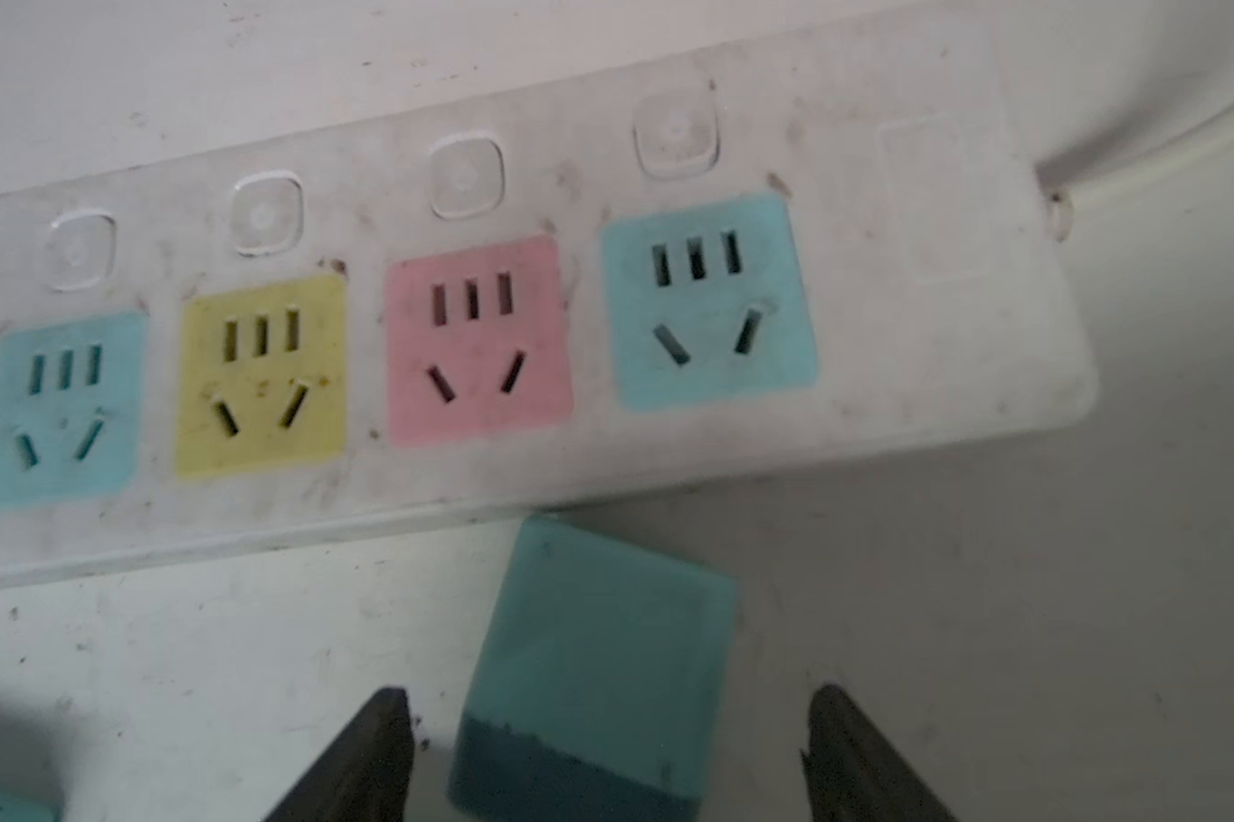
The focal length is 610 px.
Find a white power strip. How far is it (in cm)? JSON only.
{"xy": [957, 230], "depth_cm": 10.5}
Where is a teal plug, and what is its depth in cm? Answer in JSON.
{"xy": [595, 700], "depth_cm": 10.1}
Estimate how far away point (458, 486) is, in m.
0.106
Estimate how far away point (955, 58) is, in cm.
11.2
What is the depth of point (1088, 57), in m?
0.141
